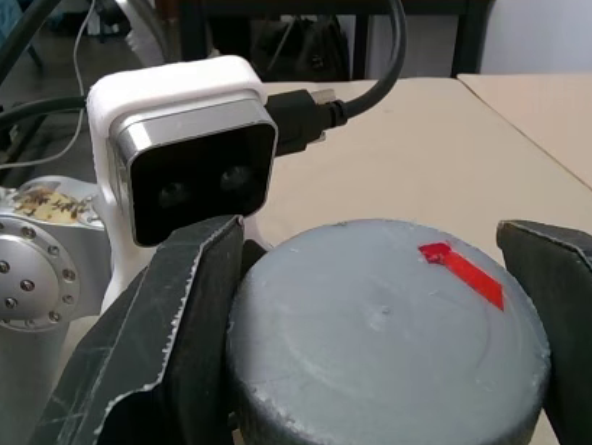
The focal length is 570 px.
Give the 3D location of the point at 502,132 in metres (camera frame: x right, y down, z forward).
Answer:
(0.217, -0.094, 0.579)

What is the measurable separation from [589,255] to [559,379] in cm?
1.8

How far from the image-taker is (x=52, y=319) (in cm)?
25.6

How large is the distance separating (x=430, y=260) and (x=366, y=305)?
14mm

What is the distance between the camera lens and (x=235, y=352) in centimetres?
7.7

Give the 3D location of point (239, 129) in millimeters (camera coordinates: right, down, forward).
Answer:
(-14, -24, 148)

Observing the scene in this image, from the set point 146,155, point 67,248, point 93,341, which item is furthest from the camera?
point 67,248

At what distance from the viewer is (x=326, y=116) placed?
0.198 m

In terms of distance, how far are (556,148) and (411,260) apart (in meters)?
0.527

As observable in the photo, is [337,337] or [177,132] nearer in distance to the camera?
[337,337]

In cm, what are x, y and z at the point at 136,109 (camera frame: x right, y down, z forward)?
(-4.0, -2.9, 14.6)

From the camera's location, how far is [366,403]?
68 millimetres

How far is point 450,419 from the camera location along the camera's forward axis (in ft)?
0.221

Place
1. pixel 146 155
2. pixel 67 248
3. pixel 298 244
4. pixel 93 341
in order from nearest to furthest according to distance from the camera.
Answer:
pixel 93 341, pixel 298 244, pixel 146 155, pixel 67 248

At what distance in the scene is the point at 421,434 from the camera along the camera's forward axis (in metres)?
0.066

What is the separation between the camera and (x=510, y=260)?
9.4 cm

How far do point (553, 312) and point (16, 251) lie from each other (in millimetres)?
216

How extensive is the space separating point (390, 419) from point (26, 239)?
20.9 cm

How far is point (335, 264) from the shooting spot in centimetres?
8.5

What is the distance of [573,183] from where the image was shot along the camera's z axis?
0.482 metres

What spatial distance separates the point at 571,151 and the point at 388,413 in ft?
1.795

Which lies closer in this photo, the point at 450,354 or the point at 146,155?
the point at 450,354

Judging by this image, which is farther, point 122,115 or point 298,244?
point 122,115
